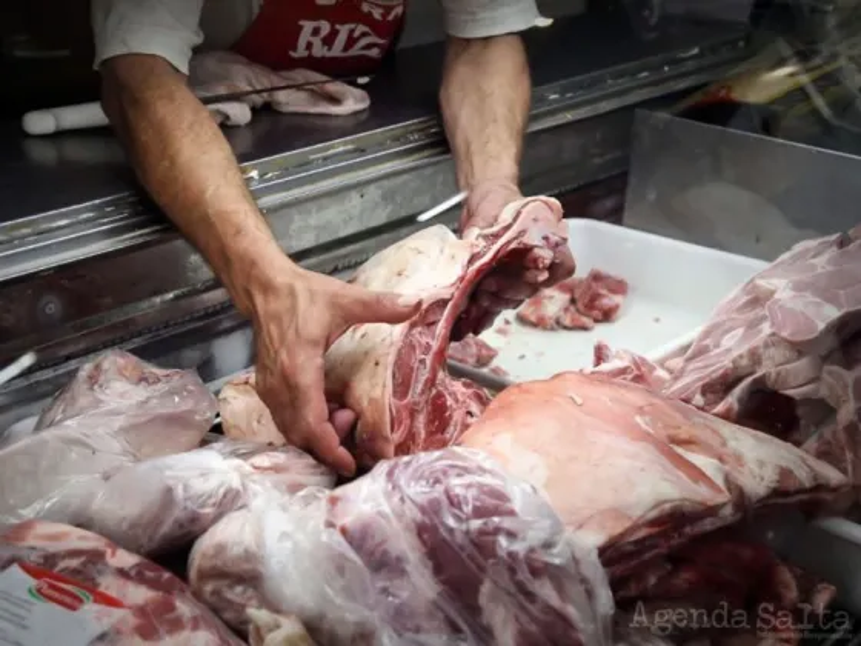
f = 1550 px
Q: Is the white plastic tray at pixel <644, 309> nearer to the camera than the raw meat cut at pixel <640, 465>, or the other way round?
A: The raw meat cut, it seems.
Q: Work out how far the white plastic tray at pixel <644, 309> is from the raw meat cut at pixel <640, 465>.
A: About 26.9 in, straight-line.
